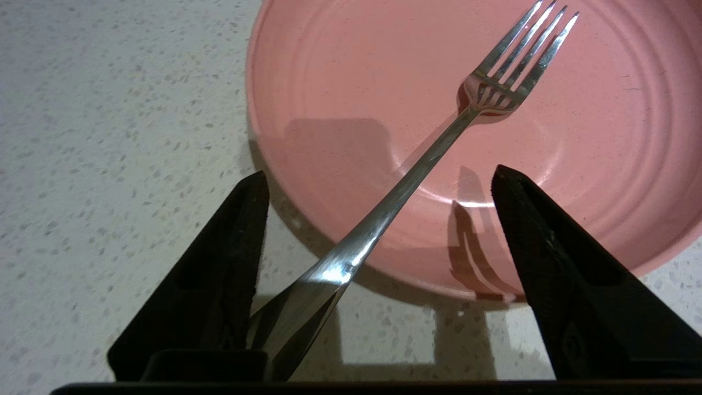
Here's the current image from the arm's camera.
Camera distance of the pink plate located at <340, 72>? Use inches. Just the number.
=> 6.0
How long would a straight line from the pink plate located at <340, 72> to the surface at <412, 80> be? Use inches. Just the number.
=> 1.2
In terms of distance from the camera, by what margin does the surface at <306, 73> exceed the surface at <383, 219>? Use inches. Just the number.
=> 1.0
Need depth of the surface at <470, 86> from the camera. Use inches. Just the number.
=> 5.9
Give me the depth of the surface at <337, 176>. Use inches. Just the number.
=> 5.5
